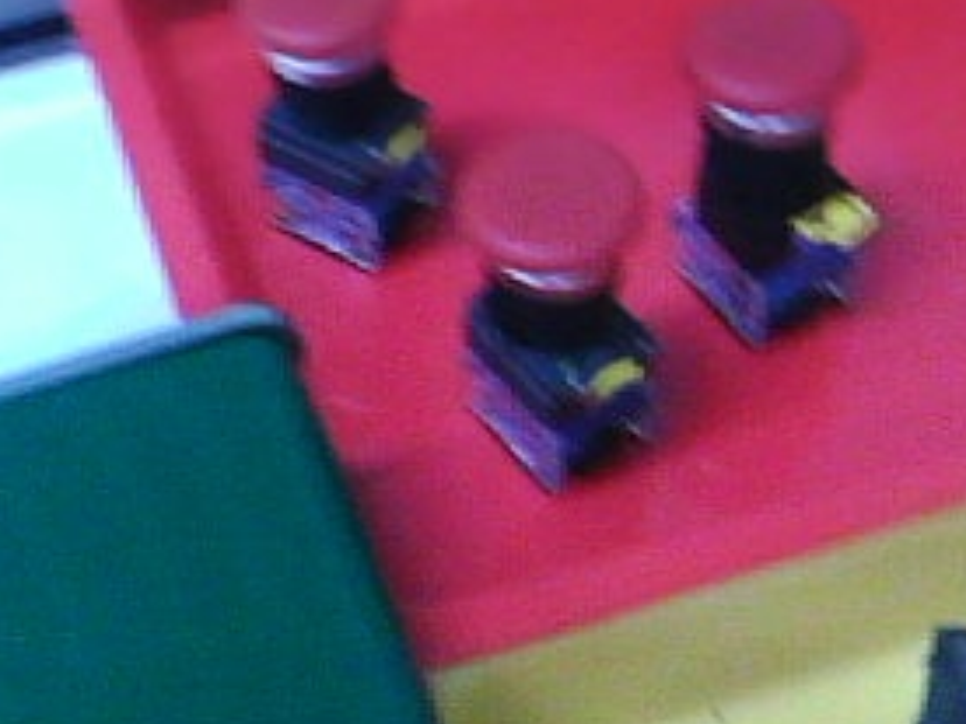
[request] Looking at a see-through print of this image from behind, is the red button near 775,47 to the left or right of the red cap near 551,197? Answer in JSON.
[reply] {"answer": "left"}
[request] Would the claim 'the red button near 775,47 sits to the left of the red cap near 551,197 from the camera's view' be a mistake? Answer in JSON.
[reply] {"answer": "yes"}
